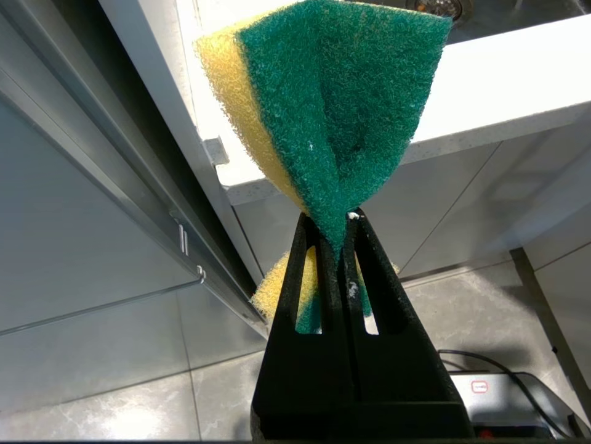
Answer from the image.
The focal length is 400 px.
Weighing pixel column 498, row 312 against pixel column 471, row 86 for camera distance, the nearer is pixel column 471, row 86.
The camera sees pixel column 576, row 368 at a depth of 98.8 centimetres.
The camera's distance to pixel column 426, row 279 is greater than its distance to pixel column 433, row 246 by 29.2 centimetres.
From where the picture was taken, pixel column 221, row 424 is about 104.1 centimetres away.
